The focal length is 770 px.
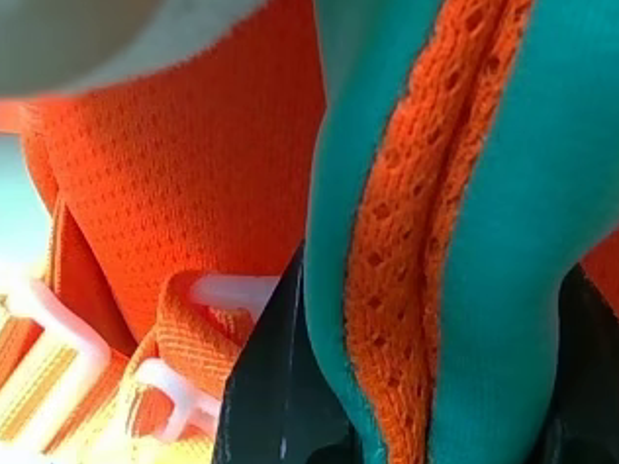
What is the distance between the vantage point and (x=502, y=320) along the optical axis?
0.069 meters

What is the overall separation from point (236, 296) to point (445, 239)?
0.067 meters

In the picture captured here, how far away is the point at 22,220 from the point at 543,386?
23.6cm

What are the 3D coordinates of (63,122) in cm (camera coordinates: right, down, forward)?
(-4.3, -1.9, 13.8)

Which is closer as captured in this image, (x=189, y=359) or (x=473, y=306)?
(x=473, y=306)

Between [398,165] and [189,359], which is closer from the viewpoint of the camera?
[398,165]

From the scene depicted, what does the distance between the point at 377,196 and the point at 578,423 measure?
0.034m

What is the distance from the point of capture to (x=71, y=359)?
138mm

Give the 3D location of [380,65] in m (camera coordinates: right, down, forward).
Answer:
(0.006, -0.013, 0.060)

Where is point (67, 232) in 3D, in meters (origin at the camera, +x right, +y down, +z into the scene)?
(-0.044, 0.000, 0.146)

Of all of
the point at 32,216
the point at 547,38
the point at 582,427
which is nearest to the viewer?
the point at 547,38

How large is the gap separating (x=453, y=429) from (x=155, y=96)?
80mm

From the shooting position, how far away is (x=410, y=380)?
7.4 cm

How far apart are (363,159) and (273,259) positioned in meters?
0.075

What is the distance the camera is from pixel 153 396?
0.416 ft

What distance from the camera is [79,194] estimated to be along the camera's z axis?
0.142m

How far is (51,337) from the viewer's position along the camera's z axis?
5.43 inches

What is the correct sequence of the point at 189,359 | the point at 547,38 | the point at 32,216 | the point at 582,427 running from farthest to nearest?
the point at 32,216, the point at 189,359, the point at 582,427, the point at 547,38

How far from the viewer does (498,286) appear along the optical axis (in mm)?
67

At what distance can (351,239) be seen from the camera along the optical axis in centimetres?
6.7

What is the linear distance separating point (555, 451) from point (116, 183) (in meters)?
0.091

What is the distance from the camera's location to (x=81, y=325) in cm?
13.9

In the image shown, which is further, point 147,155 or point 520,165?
point 147,155
